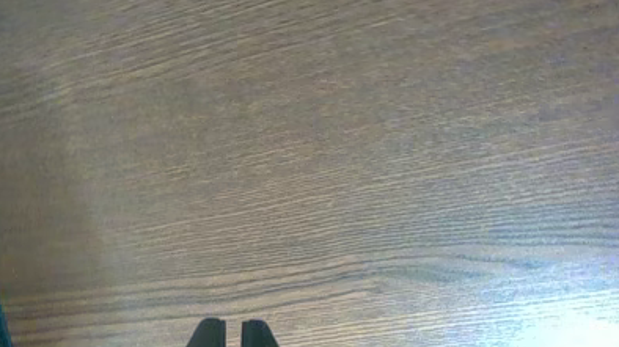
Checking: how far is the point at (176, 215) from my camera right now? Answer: About 35.0 cm from the camera.
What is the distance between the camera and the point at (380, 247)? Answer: Looks like 34.1 cm.
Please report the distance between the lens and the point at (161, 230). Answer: 35.2 cm.
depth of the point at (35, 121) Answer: Looks like 35.5 cm.
